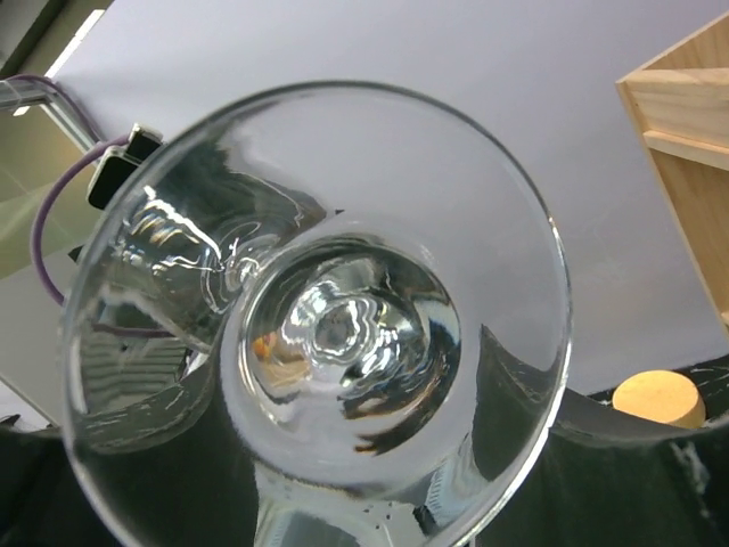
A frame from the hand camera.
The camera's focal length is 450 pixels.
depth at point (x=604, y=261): 67.8 centimeters
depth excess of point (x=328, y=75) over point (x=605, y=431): 57.5 centimeters
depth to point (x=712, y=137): 30.5 centimeters
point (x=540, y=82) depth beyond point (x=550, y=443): 51.3 centimeters
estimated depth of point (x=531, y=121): 60.5 centimeters
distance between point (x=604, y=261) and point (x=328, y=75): 49.6 centimeters
